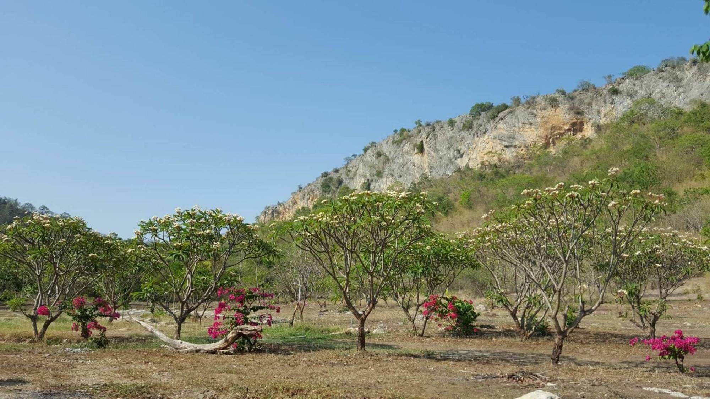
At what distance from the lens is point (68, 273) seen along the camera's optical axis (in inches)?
532

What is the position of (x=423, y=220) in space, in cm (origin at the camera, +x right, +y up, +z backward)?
(163, -50, -1039)

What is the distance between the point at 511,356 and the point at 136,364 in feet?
31.7

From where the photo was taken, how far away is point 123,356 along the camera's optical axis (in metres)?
10.5

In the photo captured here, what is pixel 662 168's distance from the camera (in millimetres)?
49625

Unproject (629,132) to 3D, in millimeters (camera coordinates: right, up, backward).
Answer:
(42007, 10277, -66688)

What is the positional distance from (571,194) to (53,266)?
14.0 meters

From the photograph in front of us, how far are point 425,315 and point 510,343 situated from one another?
3207mm

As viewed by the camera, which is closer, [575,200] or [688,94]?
[575,200]

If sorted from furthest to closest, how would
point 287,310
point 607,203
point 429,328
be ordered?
point 287,310 > point 429,328 > point 607,203

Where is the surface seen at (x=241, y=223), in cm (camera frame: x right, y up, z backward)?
(-326, -70, -1247)

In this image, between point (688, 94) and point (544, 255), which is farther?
point (688, 94)

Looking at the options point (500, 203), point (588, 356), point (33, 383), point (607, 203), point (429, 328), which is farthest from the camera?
point (500, 203)

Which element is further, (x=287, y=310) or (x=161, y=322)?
(x=287, y=310)

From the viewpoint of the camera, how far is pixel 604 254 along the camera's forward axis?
13070 mm

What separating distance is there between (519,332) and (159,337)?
39.9 ft

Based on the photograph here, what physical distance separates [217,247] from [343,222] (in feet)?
13.7

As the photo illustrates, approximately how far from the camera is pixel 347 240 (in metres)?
11.4

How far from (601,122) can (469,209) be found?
104 feet

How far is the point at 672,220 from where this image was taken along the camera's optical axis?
37438 mm

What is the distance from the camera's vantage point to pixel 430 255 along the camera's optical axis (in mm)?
16156

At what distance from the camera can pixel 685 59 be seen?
77438 mm

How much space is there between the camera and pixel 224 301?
12602 mm
